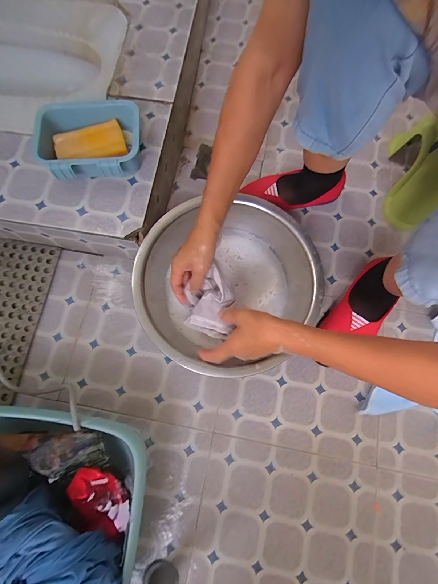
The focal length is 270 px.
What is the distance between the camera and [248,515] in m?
0.466

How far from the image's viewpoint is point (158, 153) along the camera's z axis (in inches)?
20.20

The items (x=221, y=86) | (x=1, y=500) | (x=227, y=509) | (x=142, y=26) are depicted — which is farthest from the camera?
(x=221, y=86)

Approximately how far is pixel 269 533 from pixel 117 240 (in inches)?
22.36

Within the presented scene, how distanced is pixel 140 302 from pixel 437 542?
0.648 m

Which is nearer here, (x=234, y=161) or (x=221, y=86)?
(x=234, y=161)

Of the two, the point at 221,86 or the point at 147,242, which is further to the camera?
the point at 221,86

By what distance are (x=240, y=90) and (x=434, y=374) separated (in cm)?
40.3

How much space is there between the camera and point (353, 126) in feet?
1.000

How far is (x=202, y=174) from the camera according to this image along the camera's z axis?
24.62 inches

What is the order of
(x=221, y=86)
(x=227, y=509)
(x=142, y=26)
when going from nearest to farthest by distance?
(x=227, y=509) < (x=142, y=26) < (x=221, y=86)

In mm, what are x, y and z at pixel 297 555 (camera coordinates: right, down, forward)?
(132, 439, 451)

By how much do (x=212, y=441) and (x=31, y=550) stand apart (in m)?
0.274

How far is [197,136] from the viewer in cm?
65.5

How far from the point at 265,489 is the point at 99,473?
0.931 ft

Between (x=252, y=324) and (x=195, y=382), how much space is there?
0.215 meters

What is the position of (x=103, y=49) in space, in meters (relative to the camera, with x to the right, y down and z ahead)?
(-0.252, -0.527, 0.588)

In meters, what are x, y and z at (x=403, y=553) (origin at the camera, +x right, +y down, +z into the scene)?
(0.307, 0.436, 0.451)

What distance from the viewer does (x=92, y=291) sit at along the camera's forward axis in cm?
55.9

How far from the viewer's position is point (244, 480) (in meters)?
0.479

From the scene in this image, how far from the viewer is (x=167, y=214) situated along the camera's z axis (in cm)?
49.8

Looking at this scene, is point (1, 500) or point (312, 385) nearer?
point (1, 500)

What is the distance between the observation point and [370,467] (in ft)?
1.596
